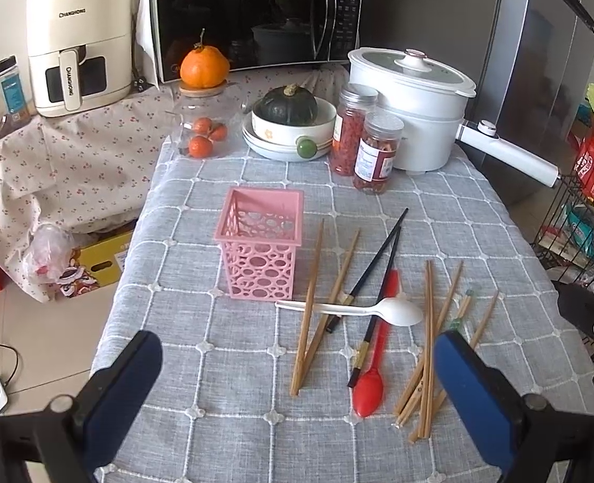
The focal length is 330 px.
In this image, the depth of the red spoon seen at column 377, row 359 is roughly 30.1 cm.
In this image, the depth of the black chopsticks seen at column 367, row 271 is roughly 38.0 cm.
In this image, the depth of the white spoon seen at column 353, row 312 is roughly 33.4 cm.
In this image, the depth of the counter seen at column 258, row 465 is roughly 22.1 cm.
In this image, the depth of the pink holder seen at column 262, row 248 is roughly 29.1 cm.
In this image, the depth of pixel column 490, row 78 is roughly 55.6 cm.
